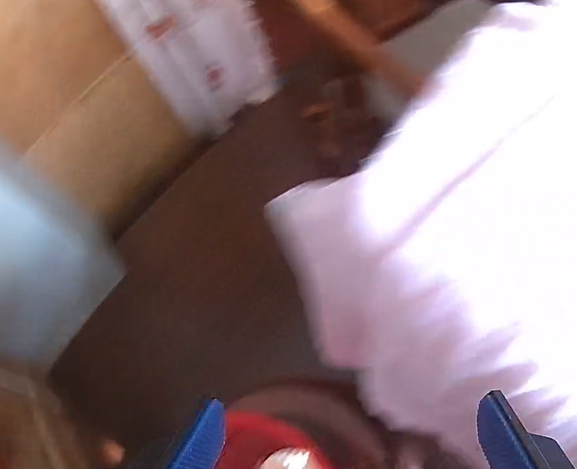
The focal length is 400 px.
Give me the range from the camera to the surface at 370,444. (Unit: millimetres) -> 459 mm
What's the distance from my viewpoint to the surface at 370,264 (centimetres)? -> 19.7 cm
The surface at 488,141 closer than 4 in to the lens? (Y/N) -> N
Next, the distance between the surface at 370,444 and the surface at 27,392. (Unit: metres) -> 1.078 m
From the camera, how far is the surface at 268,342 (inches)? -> 39.6 in
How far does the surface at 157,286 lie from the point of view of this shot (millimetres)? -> 1223 mm
